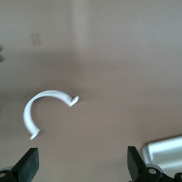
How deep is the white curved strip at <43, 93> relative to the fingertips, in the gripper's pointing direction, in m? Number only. 0.277
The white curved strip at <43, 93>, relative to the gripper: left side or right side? left
